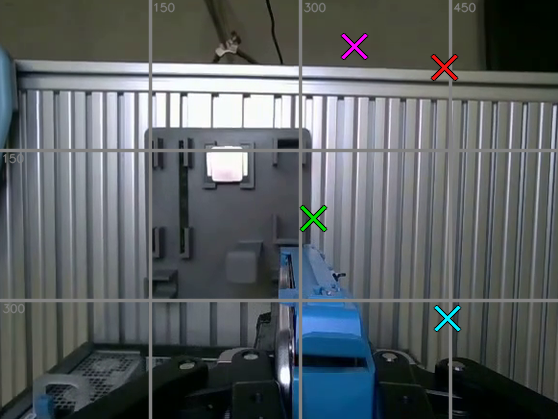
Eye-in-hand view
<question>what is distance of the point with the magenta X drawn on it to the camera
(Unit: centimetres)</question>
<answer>128.9</answer>
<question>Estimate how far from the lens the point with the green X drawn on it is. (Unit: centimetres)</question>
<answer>48.5</answer>
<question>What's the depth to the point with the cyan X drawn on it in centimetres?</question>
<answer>49.3</answer>
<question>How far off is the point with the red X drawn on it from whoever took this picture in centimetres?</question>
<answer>129.6</answer>
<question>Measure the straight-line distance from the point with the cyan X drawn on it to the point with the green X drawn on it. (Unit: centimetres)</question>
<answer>22.0</answer>
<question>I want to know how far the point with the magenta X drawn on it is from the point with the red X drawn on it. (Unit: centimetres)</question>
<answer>31.3</answer>
